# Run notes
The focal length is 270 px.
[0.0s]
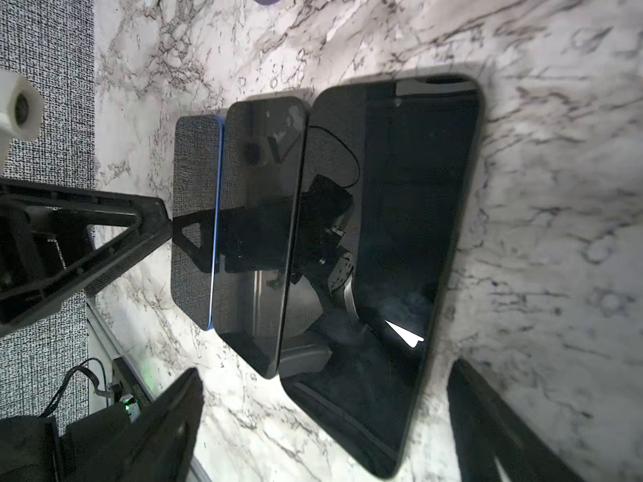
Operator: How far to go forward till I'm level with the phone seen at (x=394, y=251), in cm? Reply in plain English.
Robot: About 2.5 cm, forward only.
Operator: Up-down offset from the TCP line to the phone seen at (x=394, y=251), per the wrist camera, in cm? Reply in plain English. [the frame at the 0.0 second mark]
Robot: 3.6 cm up in the tool frame.
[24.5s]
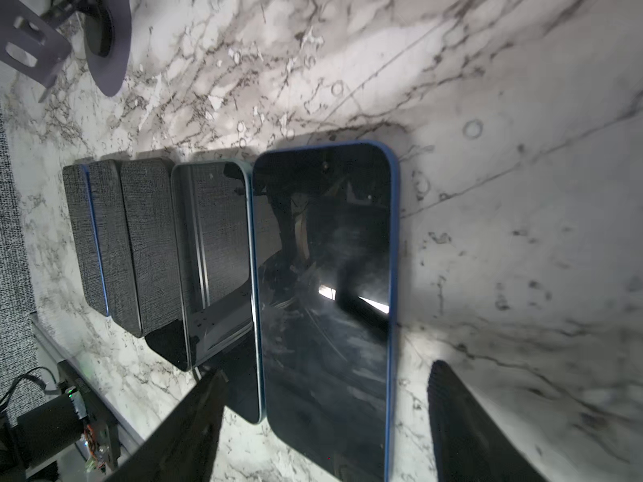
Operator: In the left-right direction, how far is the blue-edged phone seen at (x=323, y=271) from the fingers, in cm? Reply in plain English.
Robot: Probably 0.7 cm to the right.
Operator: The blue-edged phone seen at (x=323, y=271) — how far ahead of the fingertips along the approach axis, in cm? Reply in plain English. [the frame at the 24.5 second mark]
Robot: About 3.5 cm along the axis.
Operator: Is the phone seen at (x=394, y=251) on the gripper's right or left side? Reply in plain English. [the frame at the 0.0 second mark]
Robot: That's right.
